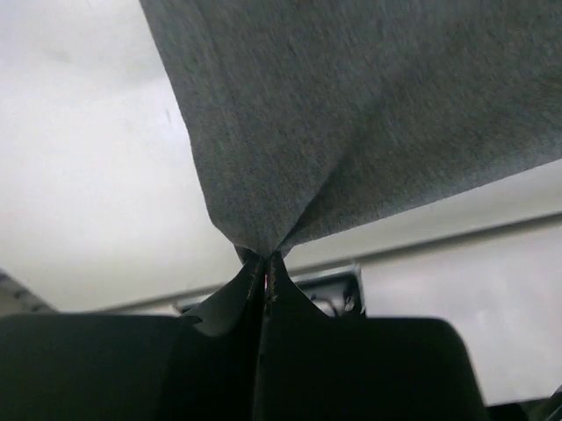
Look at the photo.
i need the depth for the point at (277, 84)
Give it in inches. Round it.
Depth: 8 in.
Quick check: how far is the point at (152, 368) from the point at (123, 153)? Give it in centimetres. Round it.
They're about 25 cm apart.
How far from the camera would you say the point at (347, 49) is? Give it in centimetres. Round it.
The depth is 20 cm.
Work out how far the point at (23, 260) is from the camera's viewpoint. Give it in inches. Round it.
Estimated at 13 in.
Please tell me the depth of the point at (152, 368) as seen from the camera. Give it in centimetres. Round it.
3 cm, roughly.
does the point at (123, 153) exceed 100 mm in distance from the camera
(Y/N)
Y.
